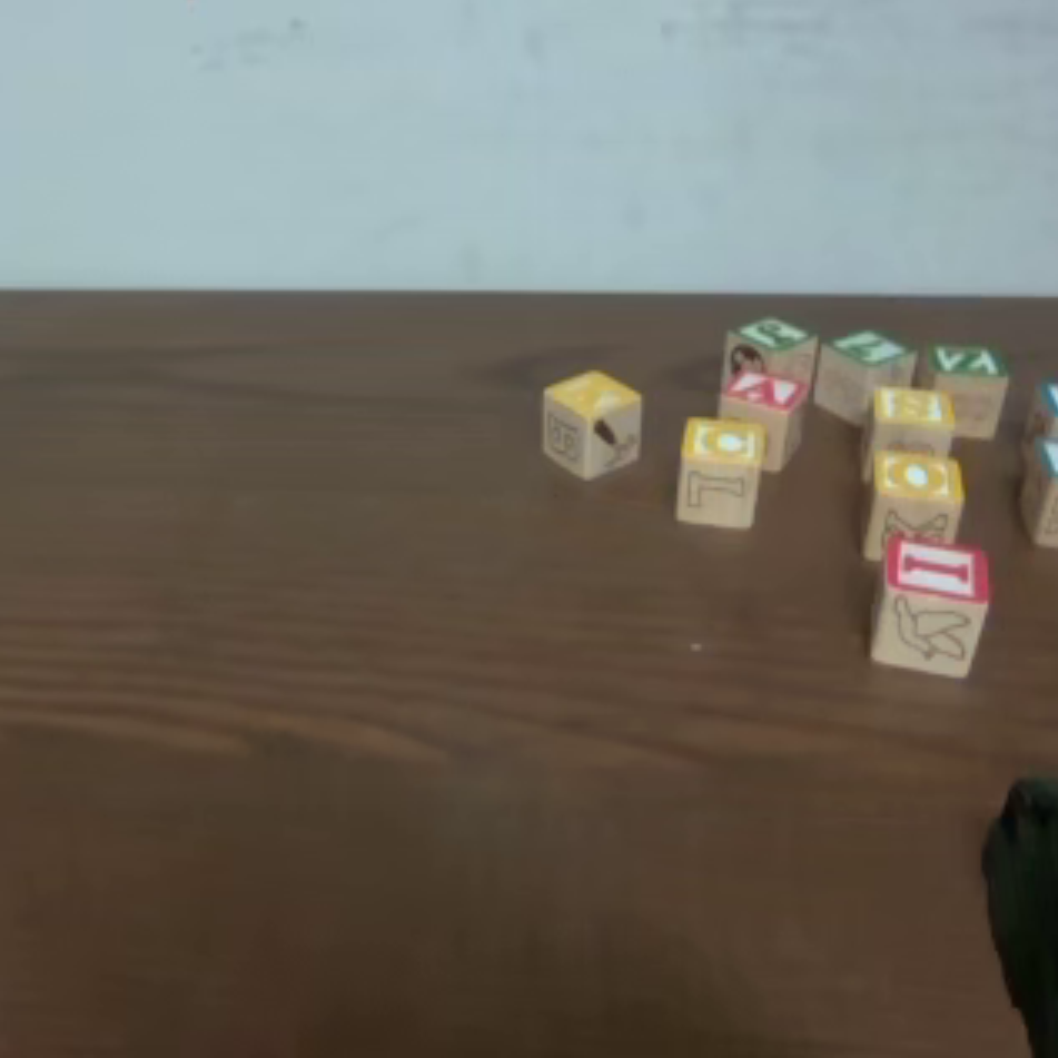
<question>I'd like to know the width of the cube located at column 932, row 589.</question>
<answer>roughly 3.0 centimetres</answer>
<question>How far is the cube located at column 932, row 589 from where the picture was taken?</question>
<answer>roughly 33.5 centimetres</answer>
